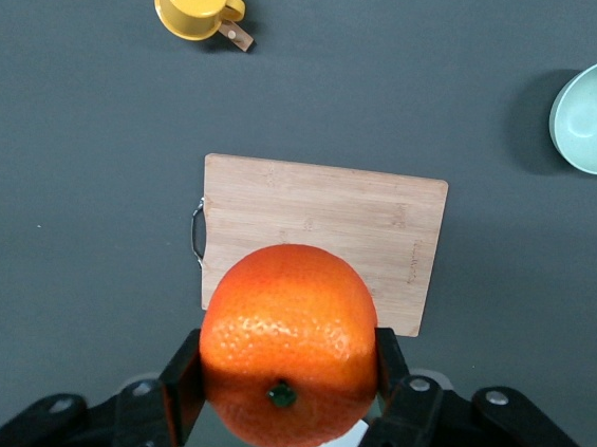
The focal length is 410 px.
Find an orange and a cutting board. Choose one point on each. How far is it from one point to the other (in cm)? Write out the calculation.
Orange: at (288, 353), depth ≈ 12.5 cm
Cutting board: at (375, 220), depth ≈ 56.3 cm
Offset across the image ≈ 9.1 cm
Depth offset = 56.3 − 12.5 = 43.8 cm
Total distance = √(offset across the image² + depth offset²) = √(9.1² + 43.8²) = 44.7 cm
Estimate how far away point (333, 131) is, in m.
0.55
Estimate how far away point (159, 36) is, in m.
0.53
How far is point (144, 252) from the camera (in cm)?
61.0
